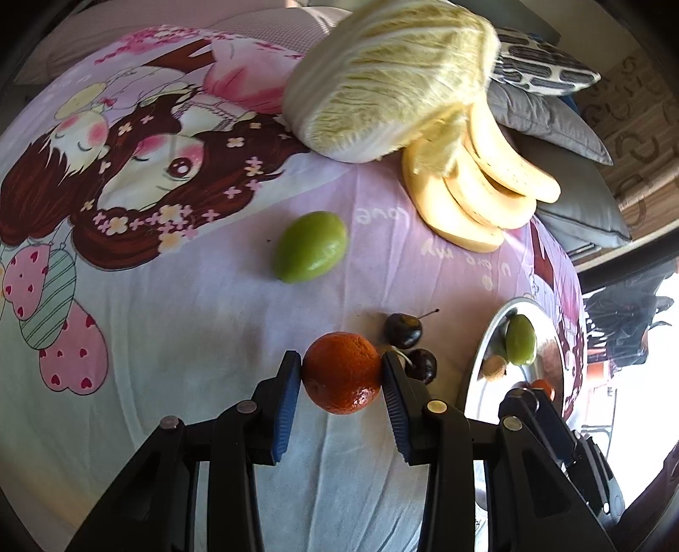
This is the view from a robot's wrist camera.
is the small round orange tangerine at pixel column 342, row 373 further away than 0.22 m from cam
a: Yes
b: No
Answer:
b
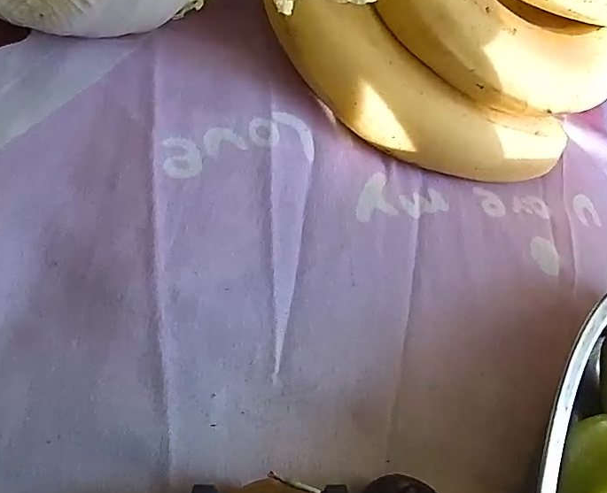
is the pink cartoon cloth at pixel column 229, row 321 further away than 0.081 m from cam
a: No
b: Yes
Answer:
b
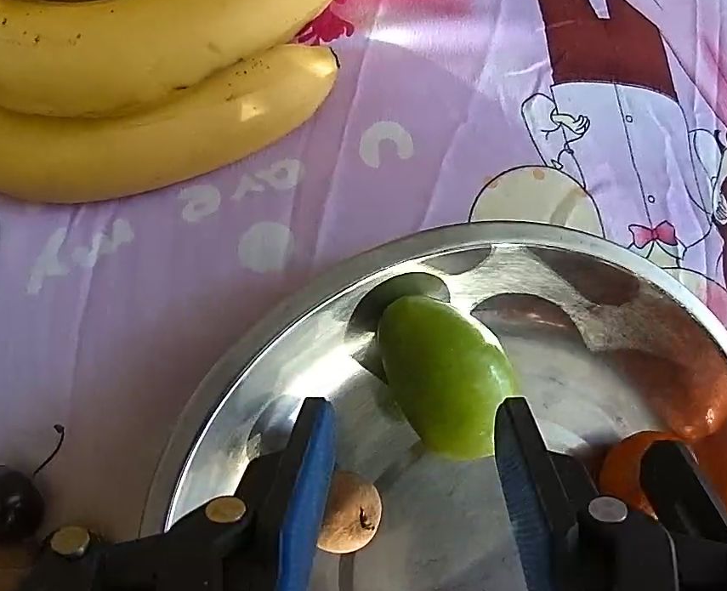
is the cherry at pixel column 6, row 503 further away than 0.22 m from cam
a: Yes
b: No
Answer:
b
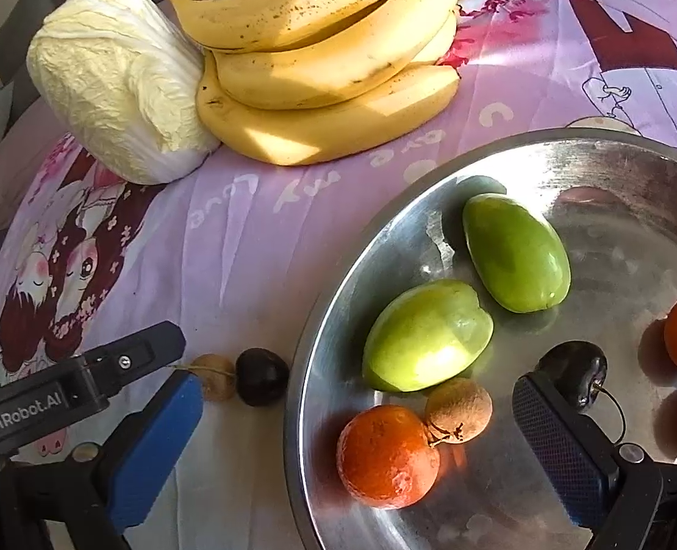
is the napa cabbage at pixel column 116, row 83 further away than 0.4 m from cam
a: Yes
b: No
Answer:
b
